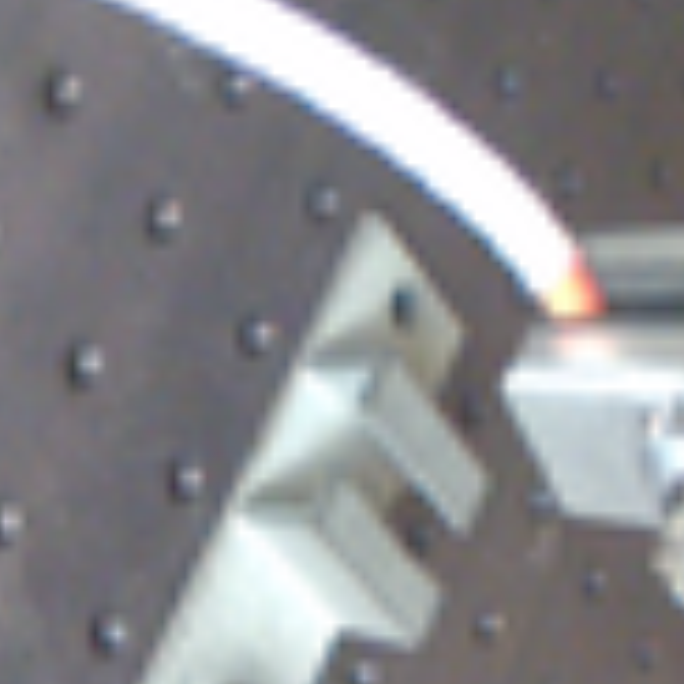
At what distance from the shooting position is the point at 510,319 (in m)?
0.255

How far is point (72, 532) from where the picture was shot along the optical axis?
0.193 meters

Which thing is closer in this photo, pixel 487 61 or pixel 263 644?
pixel 263 644

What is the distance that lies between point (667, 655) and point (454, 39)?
0.129 meters

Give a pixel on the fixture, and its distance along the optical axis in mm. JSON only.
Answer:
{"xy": [342, 543], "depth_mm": 192}

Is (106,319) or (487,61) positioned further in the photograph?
(487,61)

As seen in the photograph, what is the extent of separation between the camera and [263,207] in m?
0.218

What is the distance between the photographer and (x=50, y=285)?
7.56 inches

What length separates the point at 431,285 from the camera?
0.238m

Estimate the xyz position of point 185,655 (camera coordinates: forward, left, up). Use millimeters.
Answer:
(202, 27, -41)

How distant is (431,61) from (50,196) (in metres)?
0.088

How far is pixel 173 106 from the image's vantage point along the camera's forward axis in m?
0.207

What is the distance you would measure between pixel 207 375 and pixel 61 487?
0.104 ft

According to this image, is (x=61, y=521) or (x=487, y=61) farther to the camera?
(x=487, y=61)

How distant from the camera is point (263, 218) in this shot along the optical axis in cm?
21.8

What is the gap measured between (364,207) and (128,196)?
0.168 feet

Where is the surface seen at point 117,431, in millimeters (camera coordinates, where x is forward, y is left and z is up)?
(199, 38, -12)

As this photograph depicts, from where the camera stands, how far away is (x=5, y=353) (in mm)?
187
